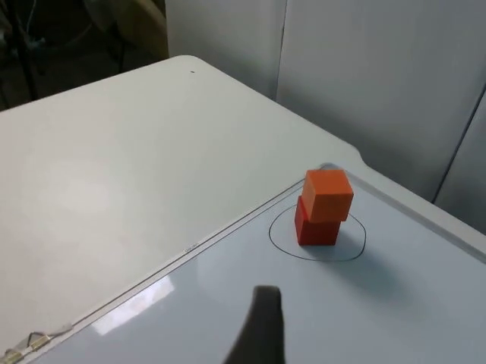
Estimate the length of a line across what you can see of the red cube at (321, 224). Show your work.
Actual size ≈ 6.2 cm
Edges: (294, 219), (338, 228)
Size in pixels = √((338 − 294)² + (228 − 219)²) = 45 px
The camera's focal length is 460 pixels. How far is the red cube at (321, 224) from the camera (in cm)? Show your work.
Depth = focal length × actual size / size in pixels = 460 × 6.2 / 45 = 63.4 cm
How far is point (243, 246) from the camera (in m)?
0.625
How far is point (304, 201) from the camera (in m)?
0.610
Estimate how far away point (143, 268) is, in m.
0.593
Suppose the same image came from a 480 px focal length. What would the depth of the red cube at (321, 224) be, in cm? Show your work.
Depth = focal length × actual size / size in pixels = 480 × 6.2 / 45 = 66.1 cm
